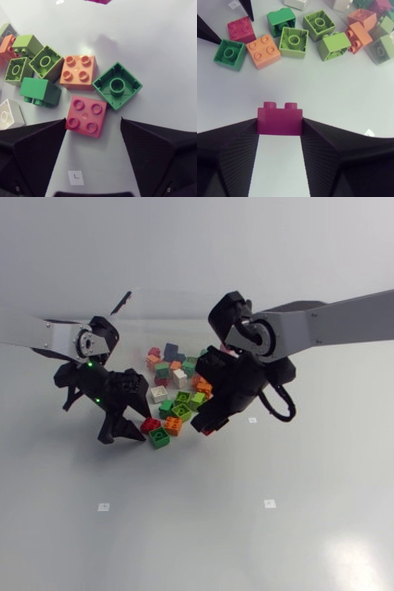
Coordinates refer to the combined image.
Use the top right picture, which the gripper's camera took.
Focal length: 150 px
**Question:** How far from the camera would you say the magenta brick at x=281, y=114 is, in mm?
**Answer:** 96 millimetres

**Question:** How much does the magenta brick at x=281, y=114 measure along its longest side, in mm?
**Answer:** 30 millimetres

